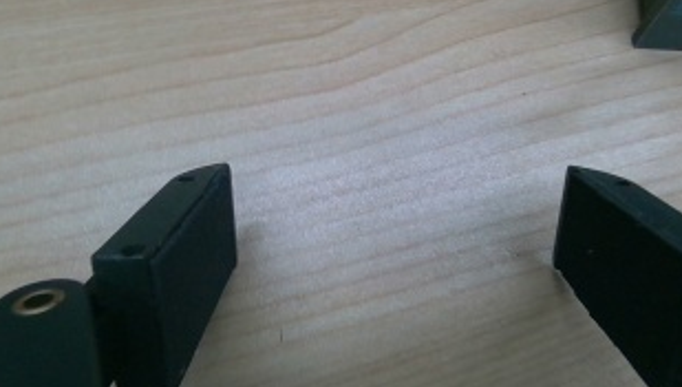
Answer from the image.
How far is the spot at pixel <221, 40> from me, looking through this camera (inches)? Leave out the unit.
5.2

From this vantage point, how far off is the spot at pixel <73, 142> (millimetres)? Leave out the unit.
118

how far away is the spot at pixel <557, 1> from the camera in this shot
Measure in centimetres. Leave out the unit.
13.8

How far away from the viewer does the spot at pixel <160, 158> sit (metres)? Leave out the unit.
0.117

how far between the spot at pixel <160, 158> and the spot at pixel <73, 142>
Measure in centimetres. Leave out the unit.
2.2

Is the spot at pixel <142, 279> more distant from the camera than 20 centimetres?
No

